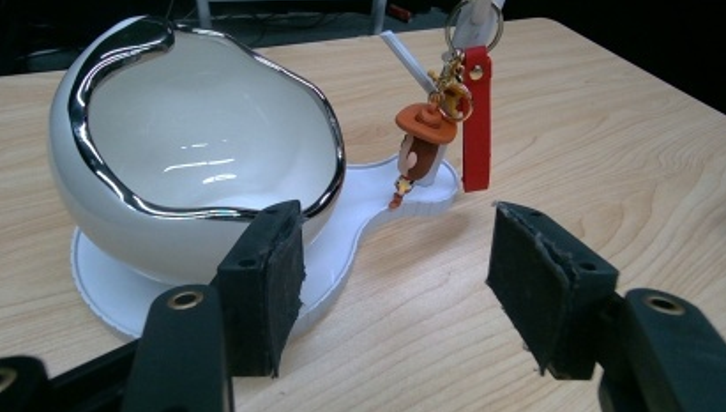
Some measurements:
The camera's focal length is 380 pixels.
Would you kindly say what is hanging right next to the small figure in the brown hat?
A red strap

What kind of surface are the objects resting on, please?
A light wood-grain table

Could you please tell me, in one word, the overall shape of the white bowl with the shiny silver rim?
Round

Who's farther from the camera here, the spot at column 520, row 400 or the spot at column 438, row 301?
The spot at column 438, row 301

